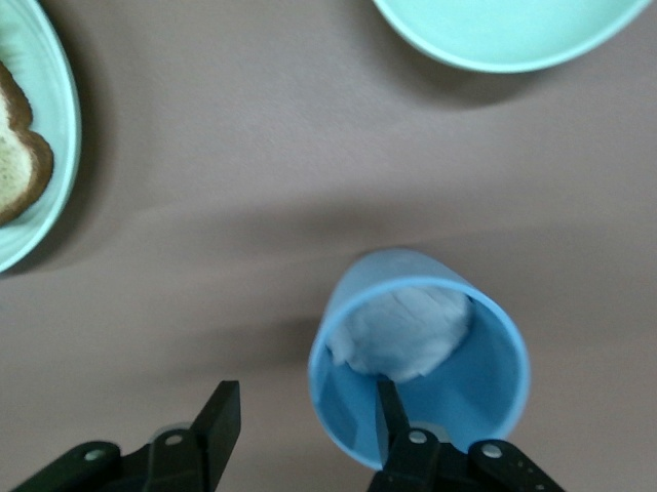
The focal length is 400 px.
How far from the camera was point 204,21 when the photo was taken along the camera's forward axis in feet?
0.702

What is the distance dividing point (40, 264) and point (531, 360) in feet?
1.039

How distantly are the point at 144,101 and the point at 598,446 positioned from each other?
1.186ft

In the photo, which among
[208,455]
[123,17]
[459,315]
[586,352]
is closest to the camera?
[208,455]

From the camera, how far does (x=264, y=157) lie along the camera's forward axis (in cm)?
22.9

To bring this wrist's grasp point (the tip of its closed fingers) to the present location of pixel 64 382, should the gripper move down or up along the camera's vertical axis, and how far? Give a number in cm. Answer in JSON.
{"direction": "down", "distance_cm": 2.7}

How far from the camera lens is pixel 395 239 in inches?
9.36

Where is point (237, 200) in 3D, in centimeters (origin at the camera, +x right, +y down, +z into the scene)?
(-5.6, -3.0, 23.5)

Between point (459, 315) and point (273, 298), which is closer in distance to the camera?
point (459, 315)

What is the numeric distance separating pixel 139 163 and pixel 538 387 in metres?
0.286

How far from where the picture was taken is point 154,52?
0.218 metres

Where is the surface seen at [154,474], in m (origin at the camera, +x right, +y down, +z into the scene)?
(-0.042, 0.053, 0.093)

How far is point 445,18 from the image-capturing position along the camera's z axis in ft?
0.653

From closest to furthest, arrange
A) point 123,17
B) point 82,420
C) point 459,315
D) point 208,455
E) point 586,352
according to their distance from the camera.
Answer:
point 208,455 < point 459,315 < point 123,17 < point 586,352 < point 82,420

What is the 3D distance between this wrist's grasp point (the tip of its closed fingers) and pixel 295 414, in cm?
11.4

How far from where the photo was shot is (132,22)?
21.5 centimetres

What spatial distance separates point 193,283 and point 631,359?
28.2cm

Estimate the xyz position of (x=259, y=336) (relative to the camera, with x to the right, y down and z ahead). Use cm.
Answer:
(-4.6, 5.5, 25.4)

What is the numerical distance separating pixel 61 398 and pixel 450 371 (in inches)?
10.13

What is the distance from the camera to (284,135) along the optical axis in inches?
8.91

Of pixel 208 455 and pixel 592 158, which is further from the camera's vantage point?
pixel 592 158

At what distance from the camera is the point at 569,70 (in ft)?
0.705

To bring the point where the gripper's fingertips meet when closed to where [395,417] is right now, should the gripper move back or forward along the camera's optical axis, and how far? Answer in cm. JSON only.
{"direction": "back", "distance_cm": 3.7}

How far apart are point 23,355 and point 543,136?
353 millimetres

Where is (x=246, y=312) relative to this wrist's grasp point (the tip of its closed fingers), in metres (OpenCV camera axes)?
(-0.043, -0.023, 0.087)

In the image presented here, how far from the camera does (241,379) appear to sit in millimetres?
262

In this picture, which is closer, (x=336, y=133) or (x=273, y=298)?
(x=336, y=133)
